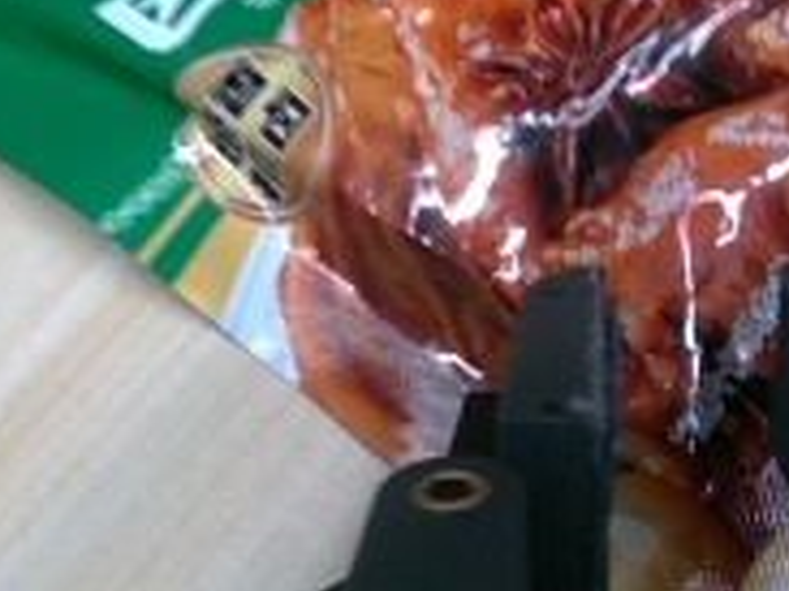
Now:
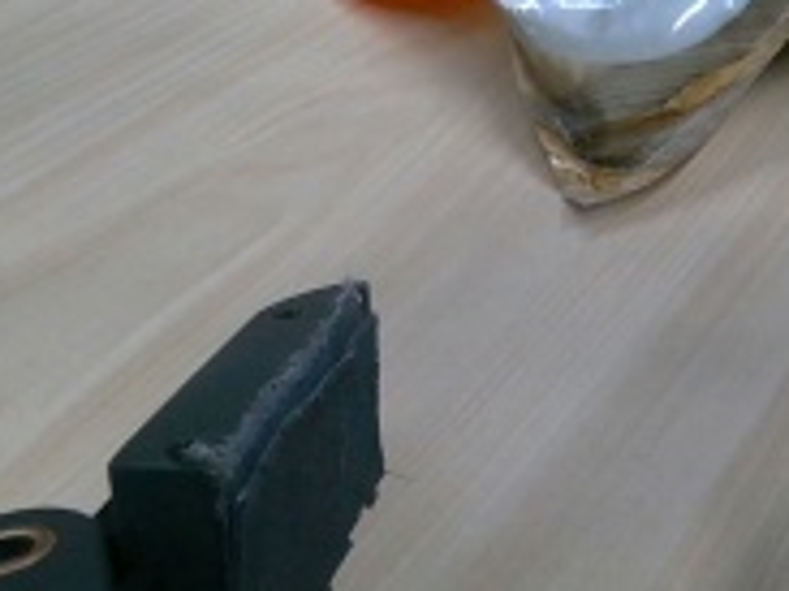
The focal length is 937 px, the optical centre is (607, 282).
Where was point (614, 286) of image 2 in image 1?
out of view
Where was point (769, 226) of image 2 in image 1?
out of view
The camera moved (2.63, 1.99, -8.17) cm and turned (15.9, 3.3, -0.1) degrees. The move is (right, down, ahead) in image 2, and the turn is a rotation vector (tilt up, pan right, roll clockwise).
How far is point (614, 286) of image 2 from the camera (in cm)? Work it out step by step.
In image 1: out of view, so can't triangulate
Depth by eye ≈ 21.7 cm
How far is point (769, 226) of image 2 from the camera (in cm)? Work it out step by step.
In image 1: out of view, so can't triangulate
Depth by eye ≈ 23.5 cm
